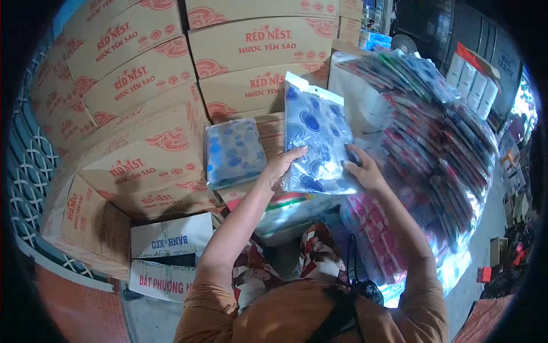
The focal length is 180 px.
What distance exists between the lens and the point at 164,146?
0.451m

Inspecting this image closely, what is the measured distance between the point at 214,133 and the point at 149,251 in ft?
2.039

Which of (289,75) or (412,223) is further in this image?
(289,75)

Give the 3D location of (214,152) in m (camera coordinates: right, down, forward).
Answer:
(-0.220, -0.064, 0.593)

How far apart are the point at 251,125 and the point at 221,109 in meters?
0.182

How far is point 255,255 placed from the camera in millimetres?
621

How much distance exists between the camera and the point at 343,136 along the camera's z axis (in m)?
0.433

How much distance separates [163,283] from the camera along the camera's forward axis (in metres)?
0.491

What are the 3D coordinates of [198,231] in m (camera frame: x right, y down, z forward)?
(-0.326, 0.258, 0.651)

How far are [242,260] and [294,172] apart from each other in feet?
1.329

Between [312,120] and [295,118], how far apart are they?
0.045 metres

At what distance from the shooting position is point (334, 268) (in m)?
0.503

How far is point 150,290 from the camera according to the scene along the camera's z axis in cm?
45.6

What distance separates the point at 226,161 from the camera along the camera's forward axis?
0.572 m

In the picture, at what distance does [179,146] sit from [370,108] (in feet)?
2.063

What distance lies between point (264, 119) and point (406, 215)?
667 millimetres

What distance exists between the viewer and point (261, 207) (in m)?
0.367

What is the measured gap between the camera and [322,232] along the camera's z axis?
2.107 feet

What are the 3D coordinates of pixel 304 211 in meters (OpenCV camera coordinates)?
(0.121, 0.181, 0.742)
